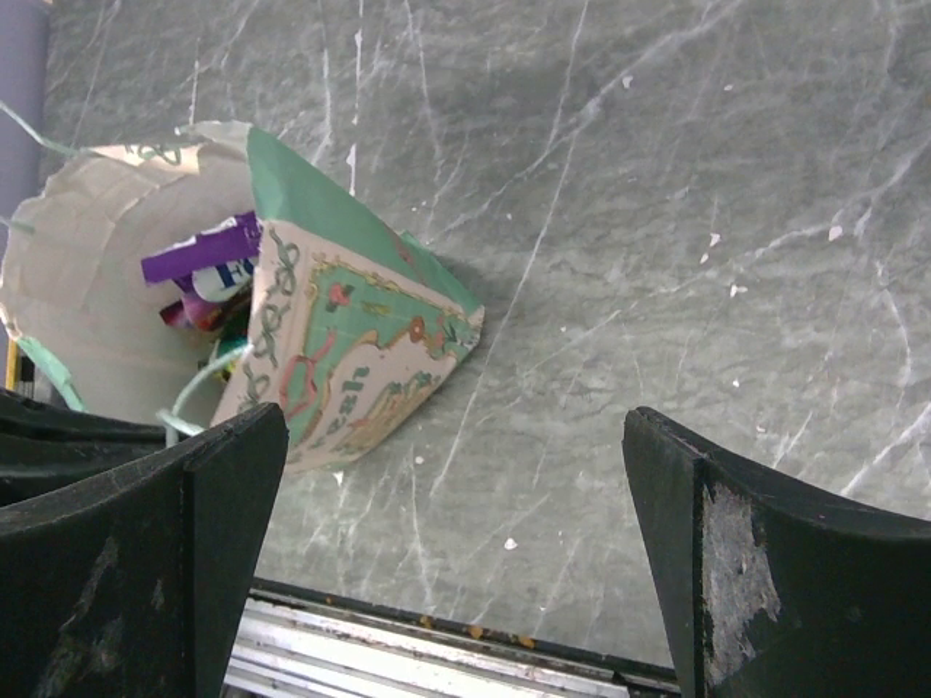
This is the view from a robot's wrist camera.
Prompt: Give the lateral move that would center the gripper on the paper bag seen at <349, 349>. Use cm. Digits only. Count left as positive.
Response: 7.1

Prompt: Project the fingertip-to-paper bag seen at <349, 349> vector onto the approach axis: how long is it (cm)? Digits only.
Response: 12.7

